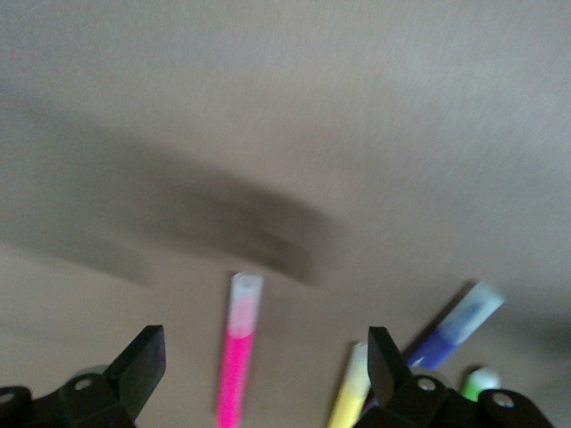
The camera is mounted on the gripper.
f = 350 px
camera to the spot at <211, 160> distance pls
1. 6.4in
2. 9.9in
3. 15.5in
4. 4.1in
1
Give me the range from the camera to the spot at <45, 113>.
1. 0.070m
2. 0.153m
2
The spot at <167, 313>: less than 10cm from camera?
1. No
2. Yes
1
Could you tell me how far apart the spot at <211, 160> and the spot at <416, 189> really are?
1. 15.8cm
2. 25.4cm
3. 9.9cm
3
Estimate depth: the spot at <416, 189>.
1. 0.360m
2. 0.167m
2
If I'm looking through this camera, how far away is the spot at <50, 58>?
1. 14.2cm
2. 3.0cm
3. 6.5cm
1
